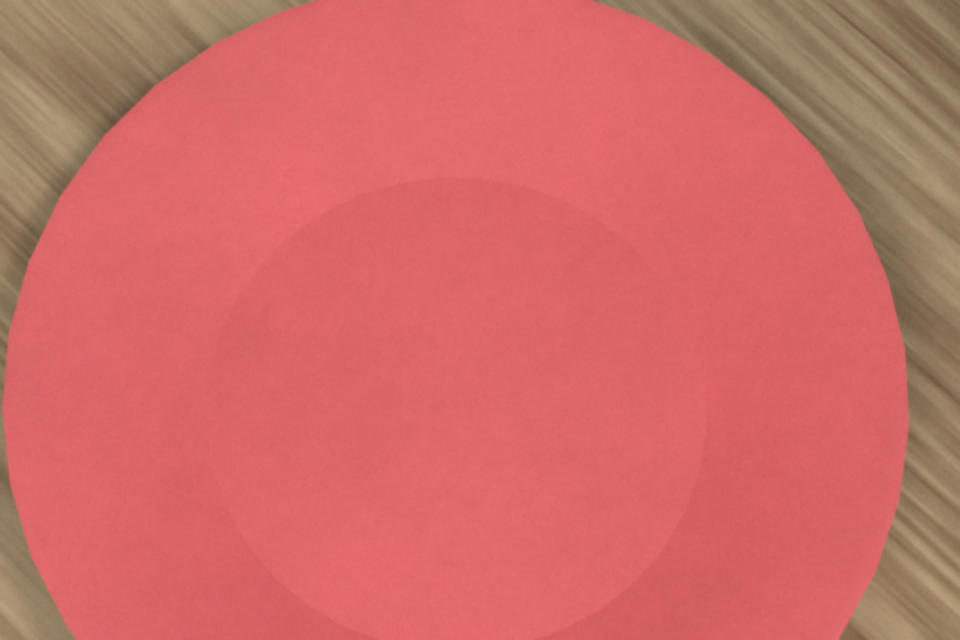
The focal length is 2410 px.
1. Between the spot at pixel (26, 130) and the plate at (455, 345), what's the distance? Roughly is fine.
12 cm
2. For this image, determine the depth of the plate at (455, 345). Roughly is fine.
58 cm
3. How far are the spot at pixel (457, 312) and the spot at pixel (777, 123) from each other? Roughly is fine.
9 cm
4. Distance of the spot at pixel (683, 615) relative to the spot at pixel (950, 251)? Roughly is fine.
12 cm
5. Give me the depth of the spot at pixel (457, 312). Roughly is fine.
58 cm
